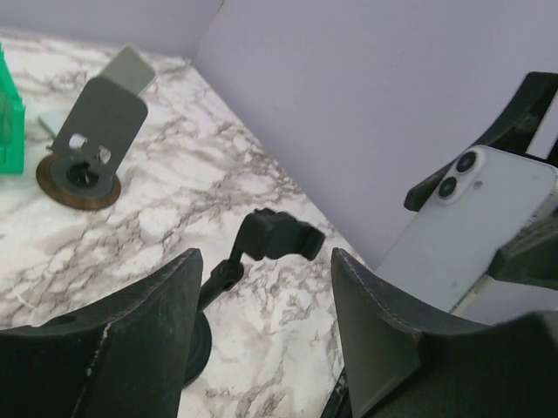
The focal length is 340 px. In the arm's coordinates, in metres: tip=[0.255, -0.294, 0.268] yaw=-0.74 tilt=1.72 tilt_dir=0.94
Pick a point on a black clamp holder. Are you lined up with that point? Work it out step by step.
Black clamp holder: pixel (270, 234)
Where the gripper would land if lowered straight down: below the picture
Offset right in the picture ≈ 0.025 m
Offset up in the picture ≈ 0.059 m
Picture right, in the arm's axes = (cos(yaw), sin(yaw)) = (cos(-0.74), sin(-0.74)) = (0.738, -0.674)
Picture up, in the arm's axes = (-sin(yaw), cos(yaw)) = (0.674, 0.738)
Move = offset right × picture right + offset up × picture up = 0.025 × (0.738, -0.674) + 0.059 × (0.674, 0.738) = (0.058, 0.027) m
Goal = tip + move = (0.255, -0.294) + (0.058, 0.027) = (0.313, -0.267) m
Length of the move = √(0.058² + 0.027²) = 0.064 m
Lined up (within 0.02 m)? 0.064 ≥ 0.02, so no
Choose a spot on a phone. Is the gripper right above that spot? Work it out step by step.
Phone: pixel (494, 192)
Where the gripper would land if lowered straight down: below the picture
Offset right in the picture ≈ 0.090 m
Offset up in the picture ≈ 0.038 m
Picture right, in the arm's axes = (cos(yaw), sin(yaw)) = (cos(-0.74), sin(-0.74)) = (0.738, -0.674)
Picture up, in the arm's axes = (-sin(yaw), cos(yaw)) = (0.674, 0.738)
Move = offset right × picture right + offset up × picture up = 0.090 × (0.738, -0.674) + 0.038 × (0.674, 0.738) = (0.092, -0.033) m
Goal = tip + move = (0.255, -0.294) + (0.092, -0.033) = (0.347, -0.327) m
Length of the move = √(0.092² + (-0.033)²) = 0.098 m
Lined up (within 0.02 m)? 0.098 ≥ 0.02, so no
